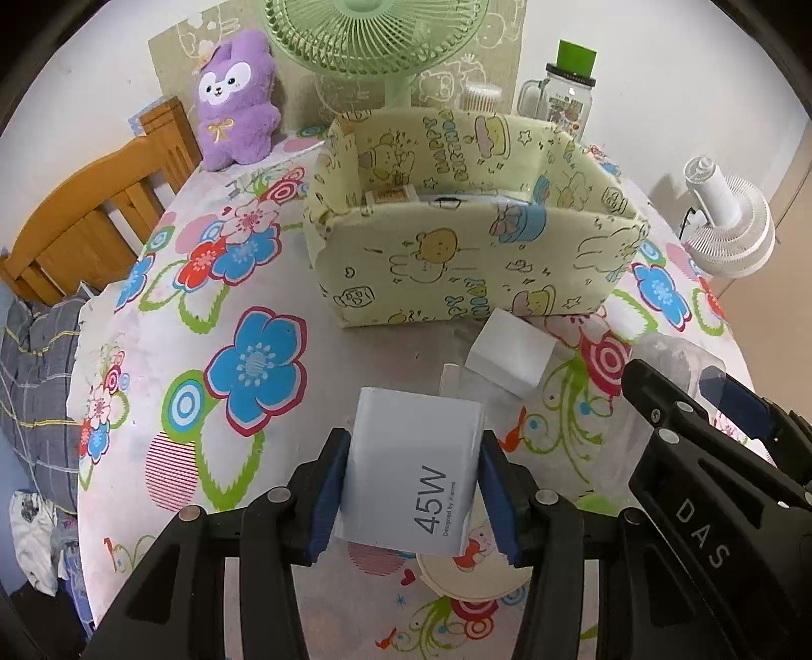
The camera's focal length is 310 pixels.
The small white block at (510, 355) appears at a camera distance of 17.7 cm.
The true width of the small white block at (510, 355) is 4.5 cm.
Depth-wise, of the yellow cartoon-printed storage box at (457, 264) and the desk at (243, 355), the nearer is the yellow cartoon-printed storage box.
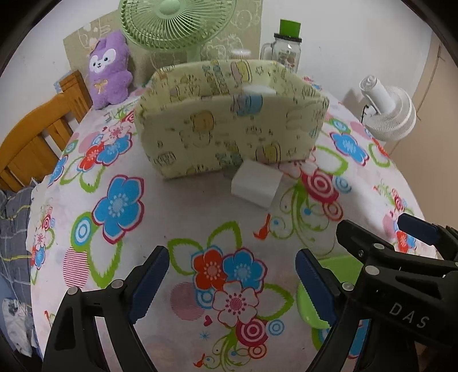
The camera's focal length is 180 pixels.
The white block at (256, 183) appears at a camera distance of 17.6 cm.
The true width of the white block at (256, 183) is 4.6 cm.
